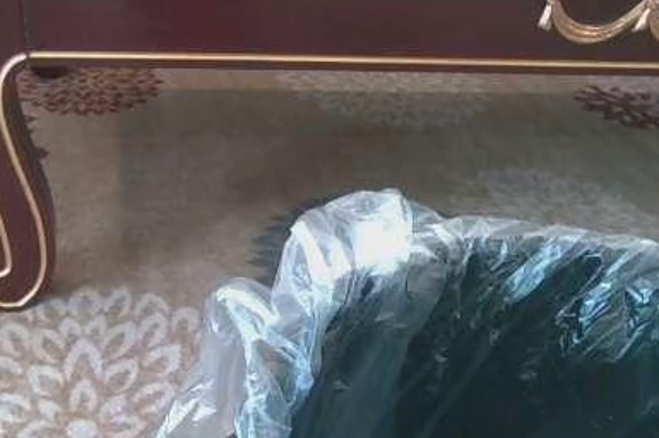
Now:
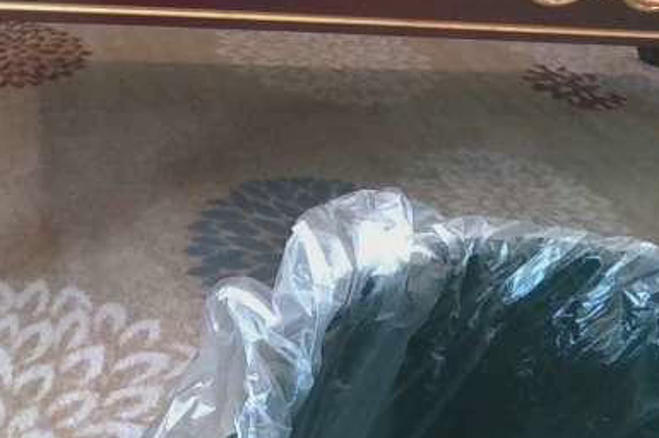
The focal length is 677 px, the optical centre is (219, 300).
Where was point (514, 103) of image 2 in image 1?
[564, 123]
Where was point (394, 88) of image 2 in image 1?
[447, 110]
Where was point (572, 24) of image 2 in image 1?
[606, 59]
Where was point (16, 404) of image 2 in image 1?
[106, 392]
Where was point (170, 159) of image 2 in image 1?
[236, 180]
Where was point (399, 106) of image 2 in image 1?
[451, 128]
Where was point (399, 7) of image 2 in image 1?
[445, 48]
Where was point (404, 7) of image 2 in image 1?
[450, 48]
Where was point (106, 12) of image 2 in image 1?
[191, 59]
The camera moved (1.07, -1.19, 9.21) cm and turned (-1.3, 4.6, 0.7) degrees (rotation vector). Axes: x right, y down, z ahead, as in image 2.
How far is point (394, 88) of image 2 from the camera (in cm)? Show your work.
In image 1: (447, 110)
Lens distortion: small
Without the rotation = (447, 110) rotated by (1.3, -4.6, -0.7) degrees = (387, 96)
Shift in y = 96 − 88 = 8 px, too small to triangulate
Depth ≈ 128.5 cm
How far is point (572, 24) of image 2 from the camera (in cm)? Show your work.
In image 1: (606, 59)
Lens distortion: small
Without the rotation = (606, 59) rotated by (1.3, -4.6, -0.7) degrees = (537, 48)
Shift in x = 537 − 572 = -35 px
Pixels from centre = 537 − 219 = 318 px
Depth = (focal length × move right − pixels from centre × move ahead) ÷ shift = (677 × 1.07 − 318 × 9.21) ÷ (-35) = (724.39 − 2928.78) ÷ (-35) = -2204.39 ÷ (-35) = 63.0 cm
